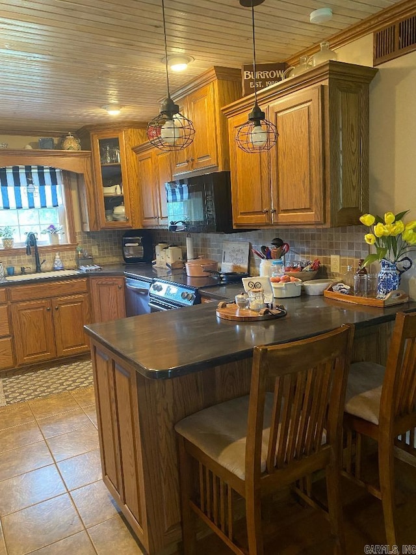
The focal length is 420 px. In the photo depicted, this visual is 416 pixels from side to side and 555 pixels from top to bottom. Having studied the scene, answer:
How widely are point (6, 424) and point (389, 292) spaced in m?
2.76

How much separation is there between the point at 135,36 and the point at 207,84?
0.82 m

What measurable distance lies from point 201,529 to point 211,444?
0.67 m

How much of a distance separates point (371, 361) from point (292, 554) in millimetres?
1068

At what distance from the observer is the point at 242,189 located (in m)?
2.95

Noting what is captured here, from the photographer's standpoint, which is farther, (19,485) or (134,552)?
(19,485)

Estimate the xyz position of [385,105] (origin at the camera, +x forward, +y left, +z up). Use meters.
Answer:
(2.38, -0.99, 0.97)

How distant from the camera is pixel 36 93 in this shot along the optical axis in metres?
3.35

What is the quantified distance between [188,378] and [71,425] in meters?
1.63

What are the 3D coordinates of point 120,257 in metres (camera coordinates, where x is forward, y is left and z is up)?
(5.28, 1.09, 0.24)

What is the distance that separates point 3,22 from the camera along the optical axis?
7.12 ft

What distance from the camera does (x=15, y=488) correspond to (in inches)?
92.6

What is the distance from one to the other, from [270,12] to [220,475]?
7.32ft

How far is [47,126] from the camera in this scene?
4.47m

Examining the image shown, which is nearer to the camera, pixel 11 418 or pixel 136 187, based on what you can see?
pixel 11 418

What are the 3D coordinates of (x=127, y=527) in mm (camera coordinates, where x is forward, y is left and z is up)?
(2021, 386, -1189)

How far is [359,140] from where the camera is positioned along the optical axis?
96.1 inches

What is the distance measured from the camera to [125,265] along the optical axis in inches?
194

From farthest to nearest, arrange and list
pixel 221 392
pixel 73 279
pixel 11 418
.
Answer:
pixel 73 279, pixel 11 418, pixel 221 392

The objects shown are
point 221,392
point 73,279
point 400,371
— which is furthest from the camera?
point 73,279

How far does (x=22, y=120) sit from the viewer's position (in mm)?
4152

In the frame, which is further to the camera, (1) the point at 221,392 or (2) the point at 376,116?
(2) the point at 376,116

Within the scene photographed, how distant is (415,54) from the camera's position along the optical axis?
7.19 feet
